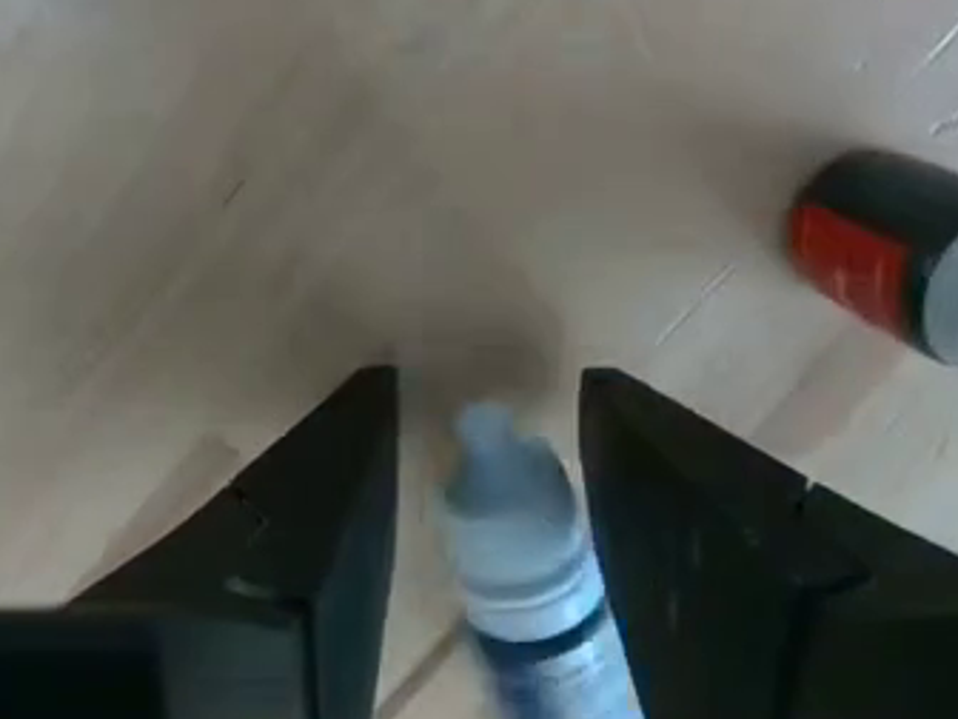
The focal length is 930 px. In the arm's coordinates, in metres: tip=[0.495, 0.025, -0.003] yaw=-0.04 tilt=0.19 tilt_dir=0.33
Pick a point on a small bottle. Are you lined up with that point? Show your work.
Small bottle: at (523, 583)
Going straight down, the gripper lands at: (498, 409)
Gap right in the image ~ 0.002 m
Gap up in the image ~ -0.020 m
Image right, in the arm's axes = (cos(yaw), sin(yaw)) = (cos(-0.04), sin(-0.04)) = (0.999, -0.040)
Image up, in the arm's axes = (-sin(yaw), cos(yaw)) = (0.040, 0.999)
Move = gap right * image right + gap up * image up = 0.002 * (0.999, -0.040) + (-0.020) * (0.040, 0.999) = (0.001, -0.020) m
Goal = tip + move = (0.495, 0.025) + (0.001, -0.020) = (0.496, 0.005) m
Distance to move = sqrt(0.001**2 + (-0.020)**2) = 0.02002 m
Lined up (within 0.02 m)? 0.02002 >= 0.02, so no
